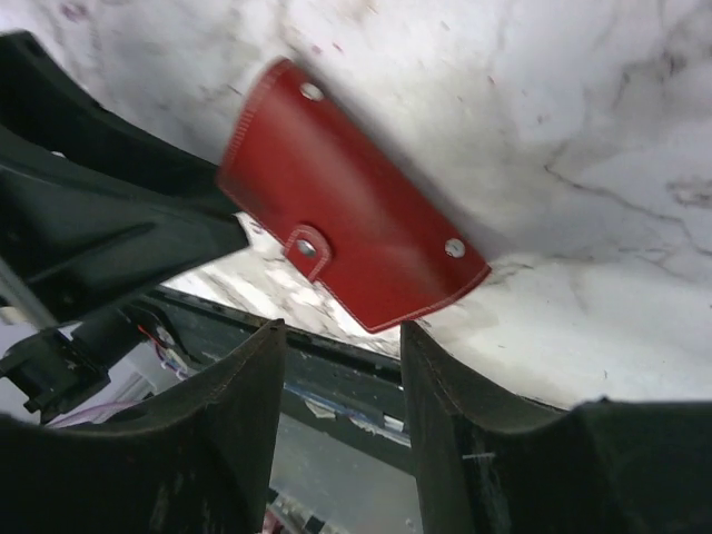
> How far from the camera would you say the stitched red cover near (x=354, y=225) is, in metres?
around 0.165 metres
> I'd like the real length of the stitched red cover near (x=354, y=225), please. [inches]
around 4.1 inches
